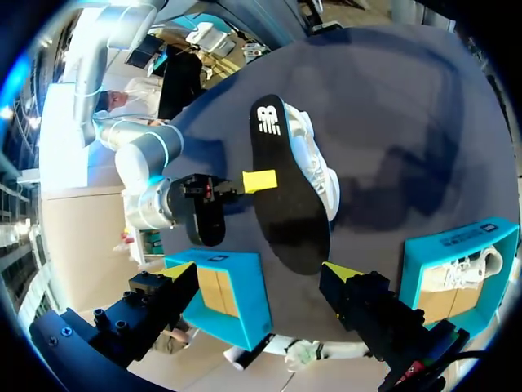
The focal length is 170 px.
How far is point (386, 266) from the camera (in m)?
0.31
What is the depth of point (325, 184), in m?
0.33
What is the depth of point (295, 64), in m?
0.39
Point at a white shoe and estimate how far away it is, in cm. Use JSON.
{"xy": [323, 179], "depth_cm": 32.9}
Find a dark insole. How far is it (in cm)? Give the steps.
Position in the image: (290, 212)
Edges: (254, 198), (306, 178)
Apparent size = √((306 − 254)² + (198 − 178)²) = 56 px
Physical size ≈ 7.2 cm
Depth = focal length × physical size ÷ apparent size = 170 × 7.2 ÷ 56 = 21.9 cm
